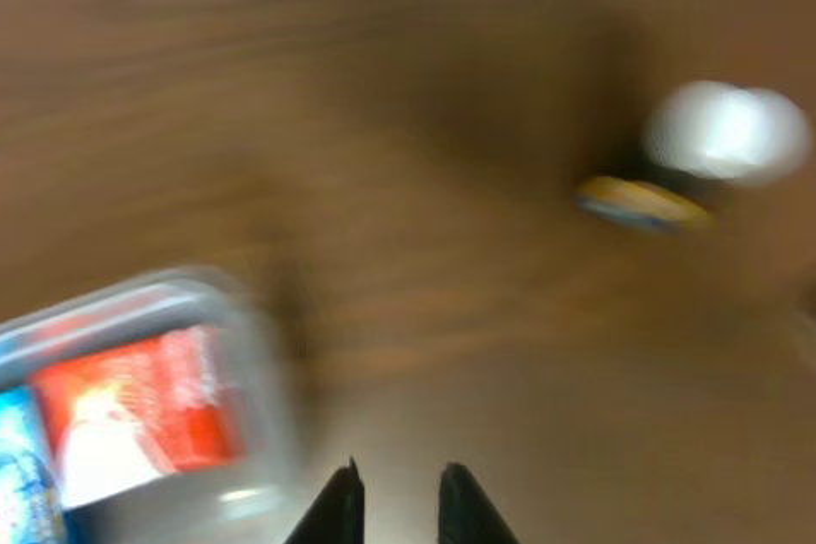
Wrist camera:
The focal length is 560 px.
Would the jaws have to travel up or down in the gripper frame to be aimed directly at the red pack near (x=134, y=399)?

down

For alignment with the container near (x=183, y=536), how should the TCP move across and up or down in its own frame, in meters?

left 0.120m / down 0.171m

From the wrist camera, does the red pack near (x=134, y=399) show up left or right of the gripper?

left

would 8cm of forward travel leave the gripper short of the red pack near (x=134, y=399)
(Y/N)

Y

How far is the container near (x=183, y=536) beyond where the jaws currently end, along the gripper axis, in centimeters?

15.1cm

